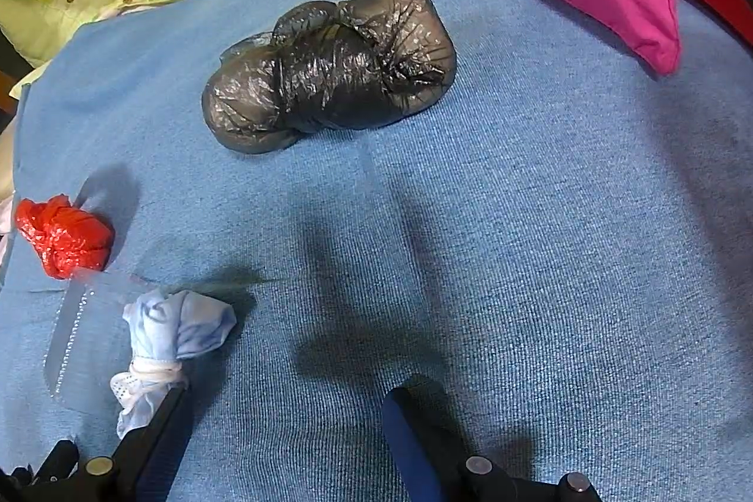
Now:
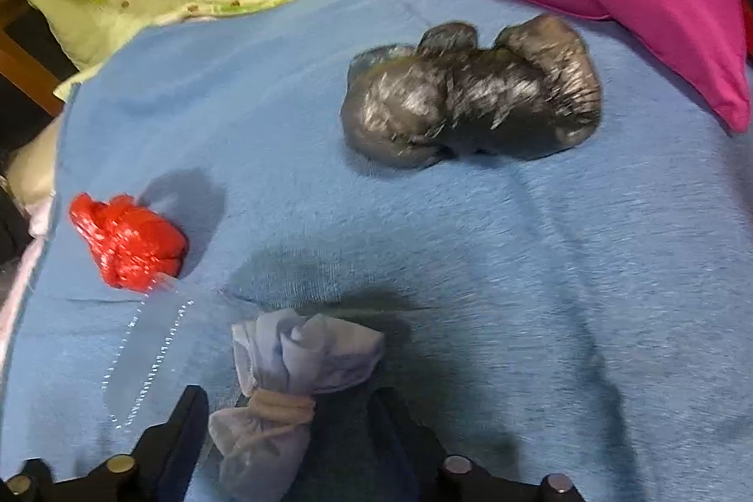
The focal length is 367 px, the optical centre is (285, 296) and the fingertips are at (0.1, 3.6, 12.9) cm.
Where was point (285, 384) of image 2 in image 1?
[150, 351]
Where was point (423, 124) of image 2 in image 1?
[263, 113]
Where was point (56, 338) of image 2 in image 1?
[20, 328]
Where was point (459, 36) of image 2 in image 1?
[311, 16]
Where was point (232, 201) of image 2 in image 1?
[145, 193]
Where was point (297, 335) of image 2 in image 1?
[153, 310]
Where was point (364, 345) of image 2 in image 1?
[212, 316]
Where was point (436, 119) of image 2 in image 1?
[273, 107]
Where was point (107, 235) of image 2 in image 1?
[45, 235]
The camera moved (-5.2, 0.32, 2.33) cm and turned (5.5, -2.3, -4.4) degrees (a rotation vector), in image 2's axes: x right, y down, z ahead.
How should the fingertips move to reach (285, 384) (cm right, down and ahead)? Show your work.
In image 1: (150, 351)
Lens distortion: small
Corrected for the turn = (150, 351) rotated by (-5.5, 2.3, 4.4) degrees = (159, 376)
Parallax in x = 159 - 285 = -126 px
Pixels from centre = 159 - 285 = -126 px
Depth = (focal length · move right - pixels from centre · move ahead) / parallax = (367 · (-5.2) - (-126) · 2.33) / (-126) = (-1908.4 - (-293.58)) / (-126) = -1614.82 / (-126) = 12.8 cm
Right of the camera = (x - centre x) · depth / focal length = (285 - 285) · 12.8 / 367 = 0.0 cm
Down from the camera = (y - centre y) · depth / focal length = (384 - 296) · 12.8 / 367 = 3.1 cm
From the fingertips = (right, down, depth) - fingertips = (0.0, 3.1, 12.8) - (0.1, 3.6, 12.9) = (-0.1, -0.5, -0.1) cm
Between the fingers? yes
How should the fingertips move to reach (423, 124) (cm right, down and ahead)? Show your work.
In image 1: (263, 113)
Lens distortion: too large to triangulate
Depth by eye ≈ 12.2 cm
Right of the camera ≈ 5.3 cm
Down from the camera ≈ -6.6 cm
From the fingertips = (right, down, depth) - fingertips = (5.3, -6.6, 12.2) - (0.1, 3.6, 12.9) = (5.2, -10.2, -0.7) cm
Between the fingers? no
